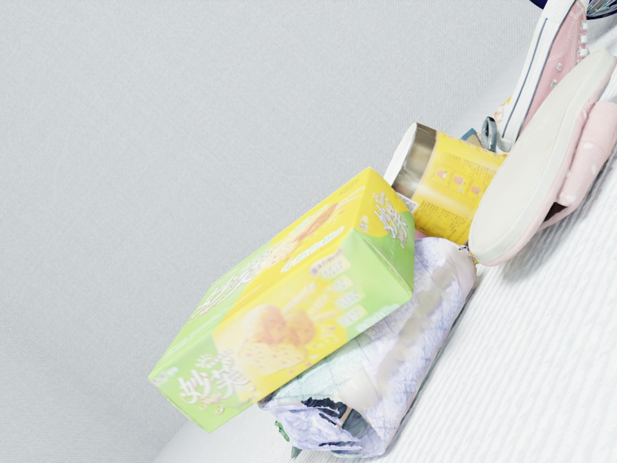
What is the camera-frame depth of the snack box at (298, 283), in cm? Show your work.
Opposite edges: (166, 397), (412, 214)
Physical size across the line of sight ≈ 25.7 cm
Size in pixels = √((412 − 166)² + (397 − 214)²) = 307 px
Focal length ≈ 590 px
Distance from the camera = focal length × physical size / size in pixels = 590 × 25.7 / 307 = 49.4 cm
